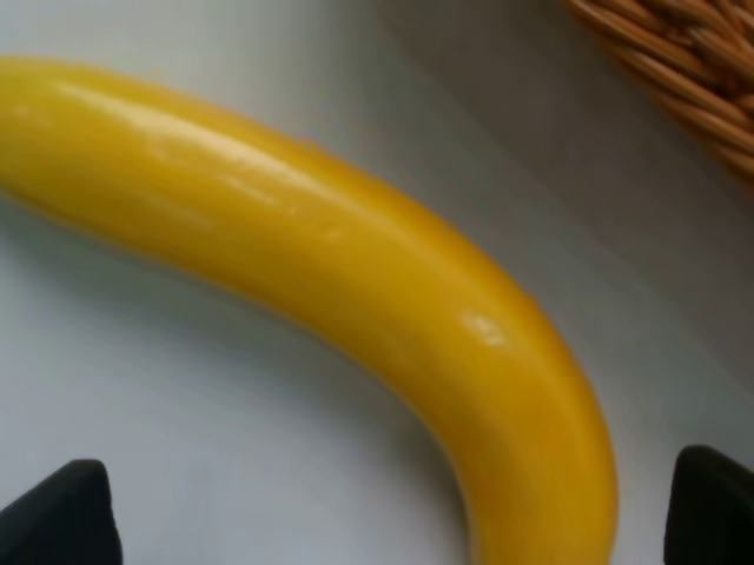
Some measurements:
**Question:** Distance the end effector must still advance to come level with the banana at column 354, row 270? In cm, please. Tell me briefly.
**Answer:** Estimated 5.0 centimetres.

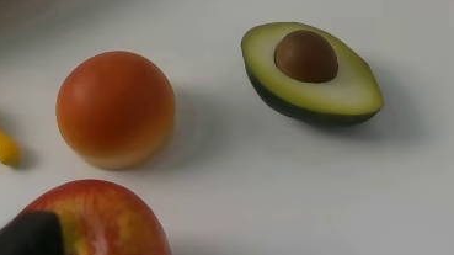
**Question:** Distance the end effector must still advance to come level with the apple? In cm, please. Tell me briefly.
**Answer:** Estimated 16.6 centimetres.

